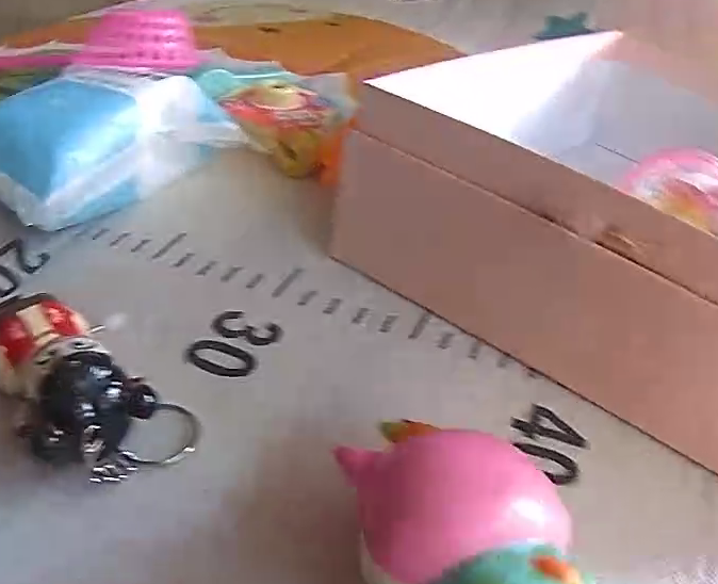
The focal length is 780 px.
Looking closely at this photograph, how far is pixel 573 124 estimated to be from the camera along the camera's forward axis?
1.281 feet

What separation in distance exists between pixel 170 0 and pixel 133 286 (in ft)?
1.392

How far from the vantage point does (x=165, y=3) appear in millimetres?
598

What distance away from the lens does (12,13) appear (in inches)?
37.41

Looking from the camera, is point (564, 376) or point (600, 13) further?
point (600, 13)

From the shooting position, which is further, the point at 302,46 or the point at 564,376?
the point at 302,46

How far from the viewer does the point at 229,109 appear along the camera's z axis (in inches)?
13.63

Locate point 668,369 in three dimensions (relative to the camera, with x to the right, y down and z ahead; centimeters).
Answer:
(8.8, 2.1, 21.3)

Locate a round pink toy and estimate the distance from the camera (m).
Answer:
(692, 189), 0.282 m

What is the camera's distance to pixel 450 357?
25.2cm

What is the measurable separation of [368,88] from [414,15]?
428 mm

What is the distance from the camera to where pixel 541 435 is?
0.225 metres

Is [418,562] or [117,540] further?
[117,540]

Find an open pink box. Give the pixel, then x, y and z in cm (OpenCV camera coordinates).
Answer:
[651,295], at (8.0, 0.0, 20.9)

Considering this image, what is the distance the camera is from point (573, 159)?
0.392 m

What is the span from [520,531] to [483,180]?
123 mm

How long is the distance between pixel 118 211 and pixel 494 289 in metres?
0.160

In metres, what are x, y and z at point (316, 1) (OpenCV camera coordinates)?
(-0.048, -0.261, 0.683)

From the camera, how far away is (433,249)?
0.257 metres
